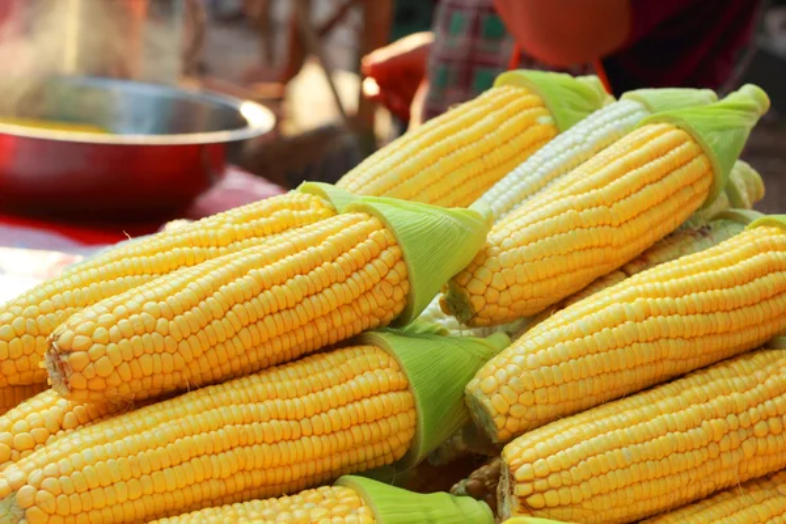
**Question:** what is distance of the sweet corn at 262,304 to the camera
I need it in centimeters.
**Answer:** Approx. 59.6 centimeters

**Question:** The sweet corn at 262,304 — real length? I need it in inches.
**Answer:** Approx. 7.5 inches

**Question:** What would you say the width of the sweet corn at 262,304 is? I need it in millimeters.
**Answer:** Approx. 48 millimeters

